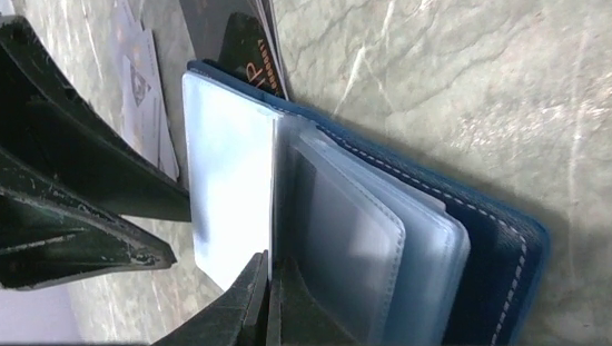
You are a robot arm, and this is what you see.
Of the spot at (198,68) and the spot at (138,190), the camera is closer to the spot at (198,68).
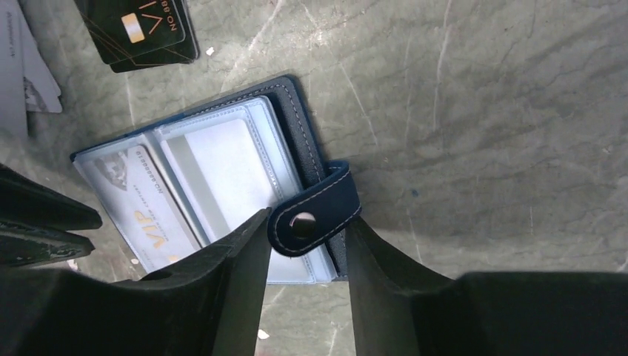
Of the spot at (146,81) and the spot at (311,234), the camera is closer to the spot at (311,234).
